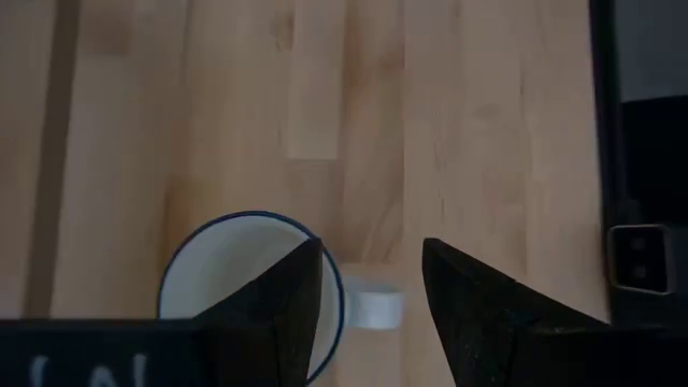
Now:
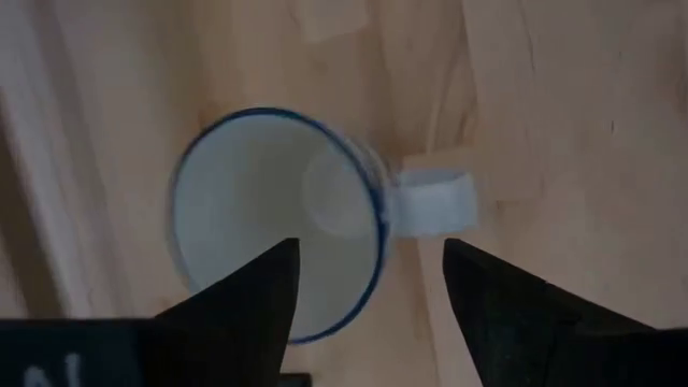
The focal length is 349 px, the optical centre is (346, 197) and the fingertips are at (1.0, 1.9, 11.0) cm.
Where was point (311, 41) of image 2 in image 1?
[290, 158]
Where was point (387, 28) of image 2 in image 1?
[350, 167]
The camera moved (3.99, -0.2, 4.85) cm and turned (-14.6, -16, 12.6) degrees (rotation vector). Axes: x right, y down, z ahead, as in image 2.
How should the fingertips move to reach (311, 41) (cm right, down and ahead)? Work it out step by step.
In image 1: (290, 158)
Lens distortion: small
Corrected for the turn = (290, 158) rotated by (14.6, 16, -12.6) degrees = (370, 67)
Parallax in x = 370 - 311 = 59 px
Pixels from centre = 370 - 346 = 24 px
Depth = (focal length * move right - pixels from centre * move ahead) / parallax = (349 * 3.99 - 24 * 4.85) / 59 = (1392.51 - 116.4) / 59 = 1276.11 / 59 = 21.6 cm
Right of the camera = (x - centre x) * depth / focal length = (311 - 346) * 21.6 / 349 = -2.2 cm
Down from the camera = (y - centre y) * depth / focal length = (41 - 197) * 21.6 / 349 = -9.7 cm
From the fingertips = (right, down, depth) - fingertips = (-2.2, -9.7, 21.6) - (1.0, 1.9, 11.0) = (-3.2, -11.6, 10.6) cm
Between the fingers? no
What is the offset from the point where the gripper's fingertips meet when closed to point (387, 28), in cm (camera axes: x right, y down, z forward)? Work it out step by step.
In image 1: (350, 167)
Lens distortion: small
Corrected for the turn = (350, 167) rotated by (14.6, 16, -12.6) degrees = (435, 58)
Parallax in x = 435 - 387 = 48 px
Pixels from centre = 435 - 346 = 89 px
Depth = (focal length * move right - pixels from centre * move ahead) / parallax = (349 * 3.99 - 89 * 4.85) / 48 = (1392.51 - 431.65) / 48 = 960.86 / 48 = 20.0 cm
Right of the camera = (x - centre x) * depth / focal length = (387 - 346) * 20.0 / 349 = 2.3 cm
Down from the camera = (y - centre y) * depth / focal length = (28 - 197) * 20.0 / 349 = -9.7 cm
From the fingertips = (right, down, depth) - fingertips = (2.3, -9.7, 20.0) - (1.0, 1.9, 11.0) = (1.3, -11.6, 9.0) cm
Between the fingers? no
